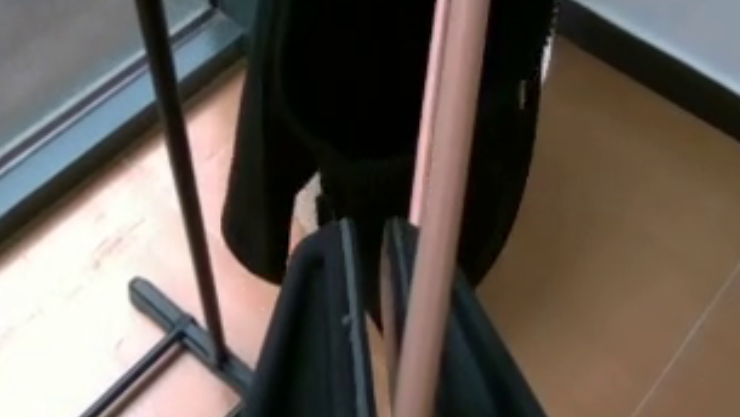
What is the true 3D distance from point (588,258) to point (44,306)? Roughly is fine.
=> ~3 feet
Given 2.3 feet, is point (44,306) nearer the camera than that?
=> no
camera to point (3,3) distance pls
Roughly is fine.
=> ~4 feet
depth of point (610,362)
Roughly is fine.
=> ~4 feet
